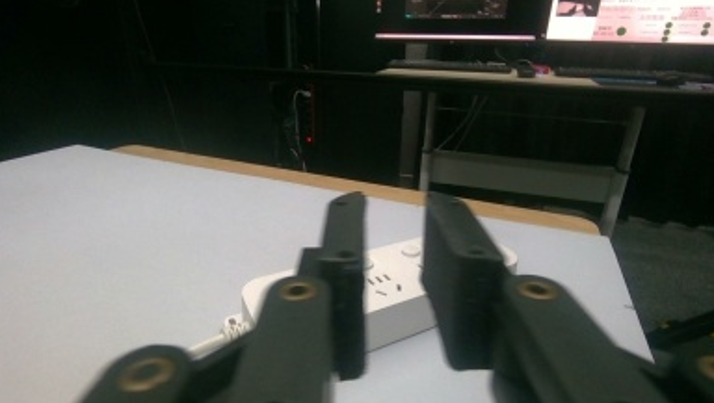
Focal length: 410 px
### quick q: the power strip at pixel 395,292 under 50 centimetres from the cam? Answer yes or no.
Yes.

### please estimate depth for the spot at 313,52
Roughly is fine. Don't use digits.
Two hundred twenty-six centimetres.

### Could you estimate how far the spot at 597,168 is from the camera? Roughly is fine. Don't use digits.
One hundred seventy-three centimetres.

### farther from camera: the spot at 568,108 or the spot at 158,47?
The spot at 568,108.

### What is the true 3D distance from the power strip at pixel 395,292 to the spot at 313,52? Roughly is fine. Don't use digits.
Two hundred twenty centimetres.

